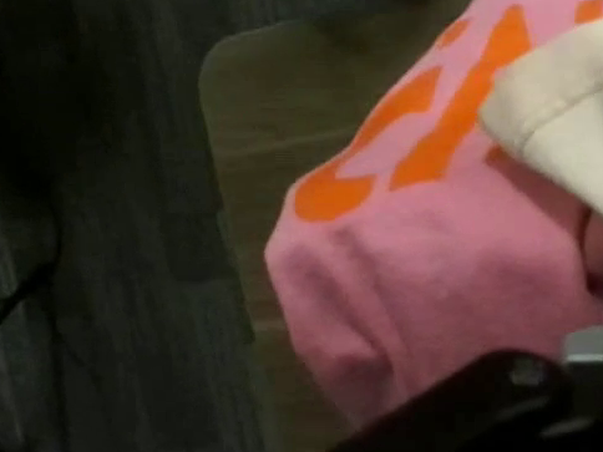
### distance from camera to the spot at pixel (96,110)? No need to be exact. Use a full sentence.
The spot at pixel (96,110) has a depth from the camera of 1.9 meters.

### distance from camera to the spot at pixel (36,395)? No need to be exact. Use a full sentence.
The spot at pixel (36,395) has a depth from the camera of 2.1 meters.

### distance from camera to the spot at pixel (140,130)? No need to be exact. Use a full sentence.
The spot at pixel (140,130) has a depth from the camera of 1.8 meters.

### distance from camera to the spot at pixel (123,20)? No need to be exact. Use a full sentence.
The spot at pixel (123,20) has a depth from the camera of 1.8 meters.

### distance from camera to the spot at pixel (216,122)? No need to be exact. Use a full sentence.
The spot at pixel (216,122) has a depth from the camera of 0.9 meters.

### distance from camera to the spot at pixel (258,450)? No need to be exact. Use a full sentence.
The spot at pixel (258,450) has a depth from the camera of 1.8 meters.

